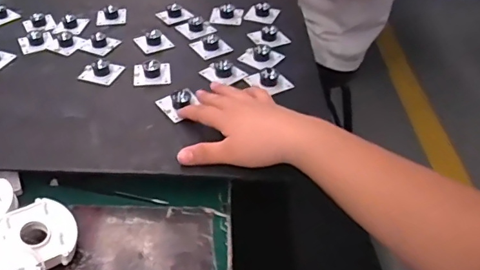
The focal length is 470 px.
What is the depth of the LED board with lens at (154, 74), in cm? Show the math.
Edges: (133, 73), (170, 73)
Actual size ≈ 4.5 cm
Apparent size = 170 − 133 = 37 px
Distance = focal length × actual size ÷ apparent size = 470 × 4.5 ÷ 37 = 57.2 cm
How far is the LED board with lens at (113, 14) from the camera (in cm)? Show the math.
Edges: (96, 15), (126, 15)
Actual size ≈ 4.3 cm
Apparent size = 126 − 96 = 30 px
Distance = focal length × actual size ÷ apparent size = 470 × 4.3 ÷ 30 = 67.4 cm
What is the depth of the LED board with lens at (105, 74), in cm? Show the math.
Edges: (77, 79), (124, 67)
Actual size ≈ 6.0 cm
Apparent size = √((124 − 77)² + (79 − 67)²) = 49 px
Distance = focal length × actual size ÷ apparent size = 470 × 6.0 ÷ 49 = 57.6 cm
